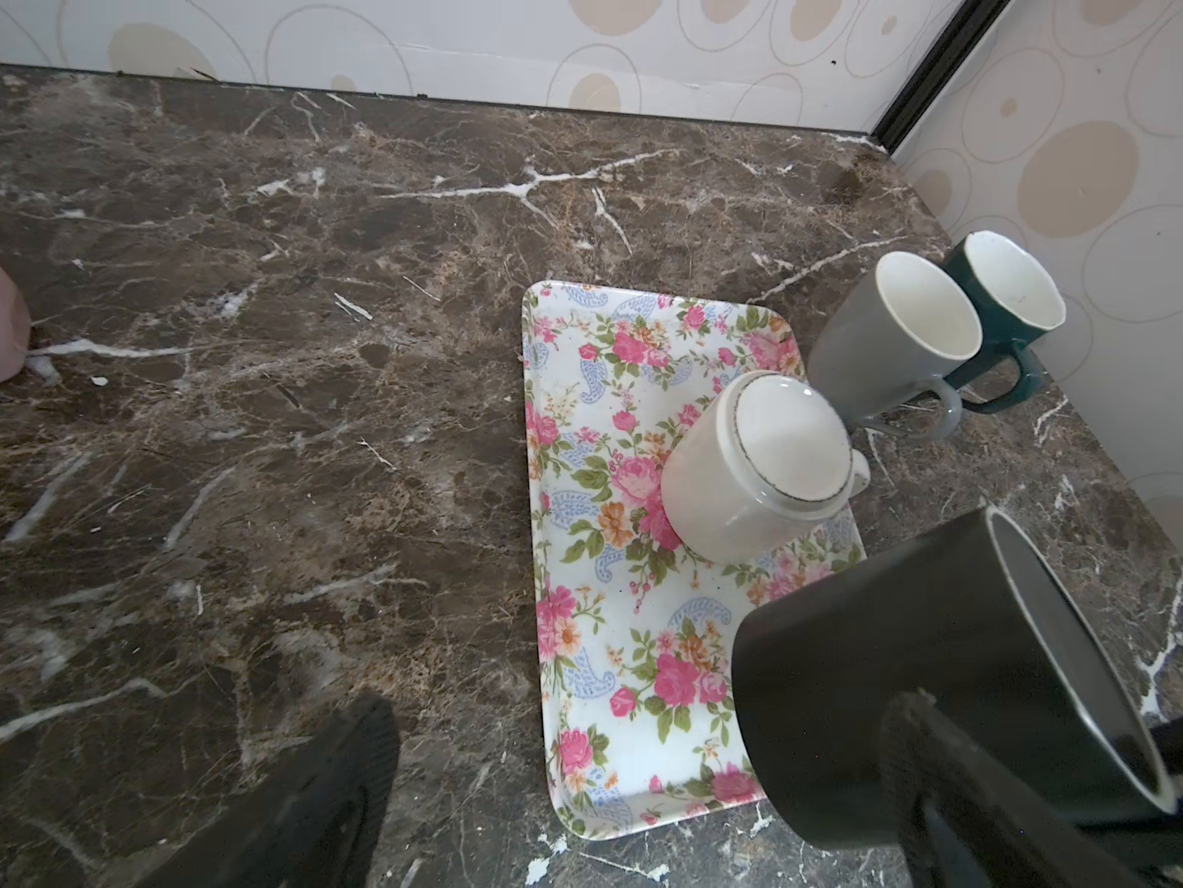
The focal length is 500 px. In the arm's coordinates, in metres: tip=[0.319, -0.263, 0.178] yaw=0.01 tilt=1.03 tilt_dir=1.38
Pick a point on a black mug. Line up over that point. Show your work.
Black mug: pixel (951, 618)
Where the gripper would land: (519, 748)
Error right in the picture ~ 0.092 m
Error up in the picture ~ 0.026 m
Picture right, in the arm's axes = (cos(yaw), sin(yaw)) = (cos(0.01), sin(0.01)) = (1.000, 0.010)
Picture up, in the arm's axes = (-sin(yaw), cos(yaw)) = (-0.010, 1.000)
Move = error right * picture right + error up * picture up = 0.092 * (1.000, 0.010) + 0.026 * (-0.010, 1.000) = (0.092, 0.027) m
Target = tip + move = (0.319, -0.263) + (0.092, 0.027) = (0.411, -0.236) m
Length of the move = sqrt(0.092**2 + 0.027**2) = 0.096 m
Lined up already (within 0.02 m)? 0.096 >= 0.02, so no
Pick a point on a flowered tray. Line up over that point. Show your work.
Flowered tray: pixel (631, 359)
Where the gripper would land: (519, 748)
Error right in the picture ~ 0.051 m
Error up in the picture ~ 0.220 m
Picture right, in the arm's axes = (cos(yaw), sin(yaw)) = (cos(0.01), sin(0.01)) = (1.000, 0.010)
Picture up, in the arm's axes = (-sin(yaw), cos(yaw)) = (-0.010, 1.000)
Move = error right * picture right + error up * picture up = 0.051 * (1.000, 0.010) + 0.220 * (-0.010, 1.000) = (0.049, 0.221) m
Target = tip + move = (0.319, -0.263) + (0.049, 0.221) = (0.368, -0.042) m
Length of the move = sqrt(0.049**2 + 0.221**2) = 0.226 m
Lined up already (within 0.02 m)? 0.226 >= 0.02, so no
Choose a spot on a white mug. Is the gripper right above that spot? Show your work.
White mug: pixel (764, 470)
Where the gripper would land: (519, 748)
Error right in the picture ~ 0.092 m
Error up in the picture ~ 0.106 m
Picture right, in the arm's axes = (cos(yaw), sin(yaw)) = (cos(0.01), sin(0.01)) = (1.000, 0.010)
Picture up, in the arm's axes = (-sin(yaw), cos(yaw)) = (-0.010, 1.000)
Move = error right * picture right + error up * picture up = 0.092 * (1.000, 0.010) + 0.106 * (-0.010, 1.000) = (0.091, 0.107) m
Target = tip + move = (0.319, -0.263) + (0.091, 0.107) = (0.410, -0.156) m
Length of the move = sqrt(0.091**2 + 0.107**2) = 0.140 m
Lined up (within 0.02 m)? 0.140 >= 0.02, so no
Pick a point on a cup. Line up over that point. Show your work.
Cup: pixel (902, 331)
Where the gripper would land: (519, 748)
Error right in the picture ~ 0.189 m
Error up in the picture ~ 0.199 m
Picture right, in the arm's axes = (cos(yaw), sin(yaw)) = (cos(0.01), sin(0.01)) = (1.000, 0.010)
Picture up, in the arm's axes = (-sin(yaw), cos(yaw)) = (-0.010, 1.000)
Move = error right * picture right + error up * picture up = 0.189 * (1.000, 0.010) + 0.199 * (-0.010, 1.000) = (0.187, 0.201) m
Target = tip + move = (0.319, -0.263) + (0.187, 0.201) = (0.506, -0.062) m
Length of the move = sqrt(0.187**2 + 0.201**2) = 0.275 m
Lined up already (within 0.02 m)? 0.275 >= 0.02, so no
